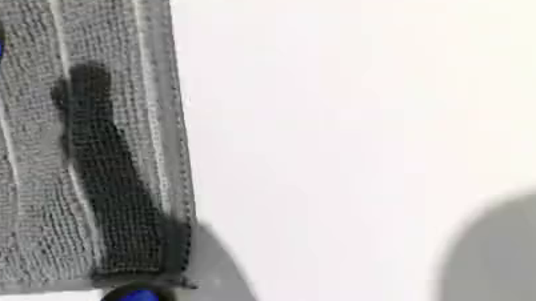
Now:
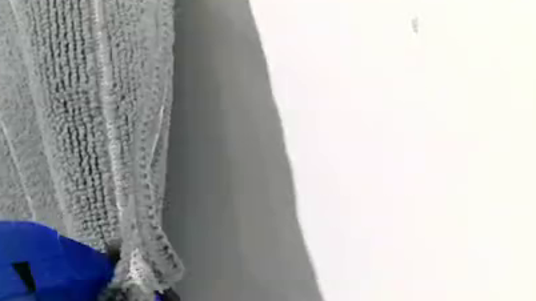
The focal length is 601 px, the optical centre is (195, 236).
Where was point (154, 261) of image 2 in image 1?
moved
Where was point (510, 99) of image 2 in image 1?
out of view
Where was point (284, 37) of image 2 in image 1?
out of view
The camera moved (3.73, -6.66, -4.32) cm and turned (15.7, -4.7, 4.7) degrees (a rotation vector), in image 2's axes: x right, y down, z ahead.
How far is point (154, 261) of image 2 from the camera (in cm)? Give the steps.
Same point in image 1: it moved, so can't triangulate
Depth ≈ 13.2 cm
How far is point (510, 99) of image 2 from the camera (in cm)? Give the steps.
Same point in image 1: out of view, so can't triangulate
Depth ≈ 12.7 cm
